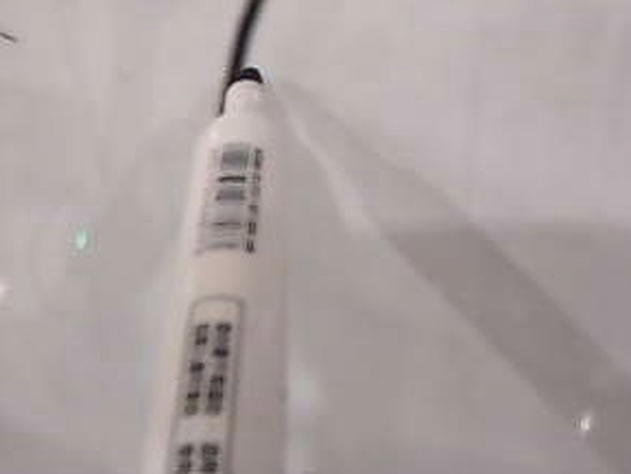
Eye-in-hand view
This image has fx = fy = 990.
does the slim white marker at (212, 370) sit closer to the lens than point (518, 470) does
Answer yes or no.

yes

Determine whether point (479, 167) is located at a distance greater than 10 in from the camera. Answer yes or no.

no

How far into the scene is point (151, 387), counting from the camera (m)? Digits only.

0.224

